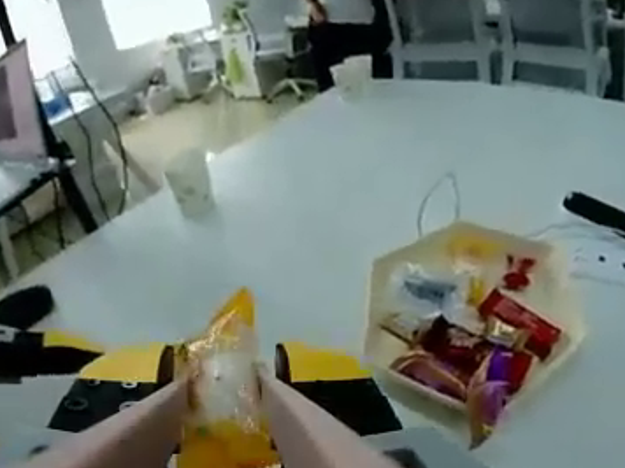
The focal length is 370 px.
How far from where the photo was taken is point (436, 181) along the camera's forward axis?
20.42 inches

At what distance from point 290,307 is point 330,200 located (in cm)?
20.0

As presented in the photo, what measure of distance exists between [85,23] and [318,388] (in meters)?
4.90

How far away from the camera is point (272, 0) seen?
5109 millimetres

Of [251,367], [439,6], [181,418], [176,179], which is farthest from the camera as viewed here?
[439,6]

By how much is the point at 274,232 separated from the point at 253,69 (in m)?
3.41

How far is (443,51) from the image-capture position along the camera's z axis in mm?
1546

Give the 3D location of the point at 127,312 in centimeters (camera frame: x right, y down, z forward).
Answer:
(-20.6, 9.8, 38.5)

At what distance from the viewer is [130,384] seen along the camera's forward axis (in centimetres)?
8.2

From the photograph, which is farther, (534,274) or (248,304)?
(534,274)

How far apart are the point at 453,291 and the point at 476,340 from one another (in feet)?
0.19

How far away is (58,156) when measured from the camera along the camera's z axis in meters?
0.62

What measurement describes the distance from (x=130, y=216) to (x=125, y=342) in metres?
0.28

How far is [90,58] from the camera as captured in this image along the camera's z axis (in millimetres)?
3530

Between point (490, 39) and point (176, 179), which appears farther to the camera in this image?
point (490, 39)

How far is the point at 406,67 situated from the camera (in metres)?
1.70

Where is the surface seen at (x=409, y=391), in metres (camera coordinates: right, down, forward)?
(0.083, 0.128, 0.276)

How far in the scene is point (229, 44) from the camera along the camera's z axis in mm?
3464

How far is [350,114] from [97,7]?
175.38 inches

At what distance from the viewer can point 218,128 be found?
10.280 ft

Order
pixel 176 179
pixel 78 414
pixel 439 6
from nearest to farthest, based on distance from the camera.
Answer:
pixel 78 414 < pixel 176 179 < pixel 439 6

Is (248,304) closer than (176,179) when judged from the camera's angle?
Yes

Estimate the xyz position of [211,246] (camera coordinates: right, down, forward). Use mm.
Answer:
(-131, 17, 475)
